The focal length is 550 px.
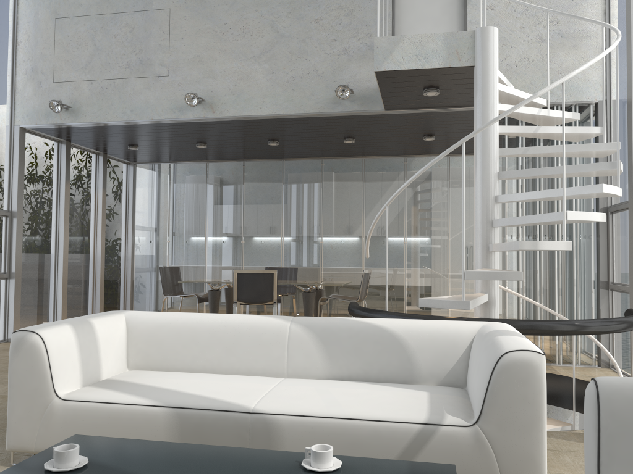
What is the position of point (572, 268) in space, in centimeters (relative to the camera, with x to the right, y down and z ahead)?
(263, 32, 562)

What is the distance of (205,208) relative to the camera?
9.30 m

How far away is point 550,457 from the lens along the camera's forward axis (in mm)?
2985

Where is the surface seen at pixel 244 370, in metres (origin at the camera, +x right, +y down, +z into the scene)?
(-0.43, 0.79, 3.25)

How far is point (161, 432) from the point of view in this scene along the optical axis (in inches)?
102

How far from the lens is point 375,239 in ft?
28.6

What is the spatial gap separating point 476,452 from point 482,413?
0.16 metres

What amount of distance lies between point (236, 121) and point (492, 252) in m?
3.50

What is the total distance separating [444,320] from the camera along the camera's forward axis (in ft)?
11.7

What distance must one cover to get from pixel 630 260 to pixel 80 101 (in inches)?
244

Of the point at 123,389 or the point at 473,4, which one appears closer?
the point at 123,389

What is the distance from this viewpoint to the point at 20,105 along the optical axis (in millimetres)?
6864

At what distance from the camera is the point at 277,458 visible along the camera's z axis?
6.16 ft

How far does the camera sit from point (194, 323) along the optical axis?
3.38m

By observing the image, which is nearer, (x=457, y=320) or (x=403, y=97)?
(x=457, y=320)

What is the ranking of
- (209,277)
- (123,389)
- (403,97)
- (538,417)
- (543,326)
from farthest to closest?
(209,277) > (403,97) > (543,326) > (123,389) > (538,417)

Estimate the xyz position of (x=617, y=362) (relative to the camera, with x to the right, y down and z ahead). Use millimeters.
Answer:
(2924, 1221, 5319)

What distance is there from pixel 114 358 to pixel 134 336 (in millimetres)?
199

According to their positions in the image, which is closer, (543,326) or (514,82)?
(543,326)

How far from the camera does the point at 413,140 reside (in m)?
7.50

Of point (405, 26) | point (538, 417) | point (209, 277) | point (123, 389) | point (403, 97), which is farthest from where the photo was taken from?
point (209, 277)

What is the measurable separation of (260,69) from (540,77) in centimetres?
303

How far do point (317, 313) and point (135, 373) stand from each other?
465cm
